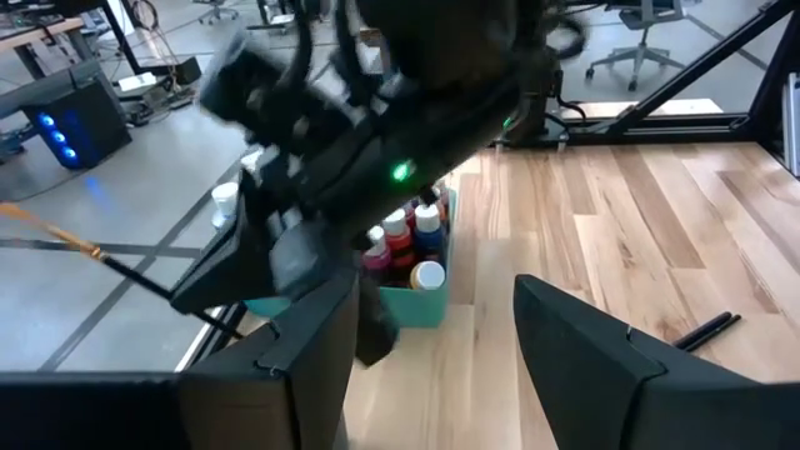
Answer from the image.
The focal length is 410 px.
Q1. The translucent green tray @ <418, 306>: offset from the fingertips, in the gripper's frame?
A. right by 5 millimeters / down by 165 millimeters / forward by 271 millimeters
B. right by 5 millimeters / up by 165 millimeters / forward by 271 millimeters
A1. A

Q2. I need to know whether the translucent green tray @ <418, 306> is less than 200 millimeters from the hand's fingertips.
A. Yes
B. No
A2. B

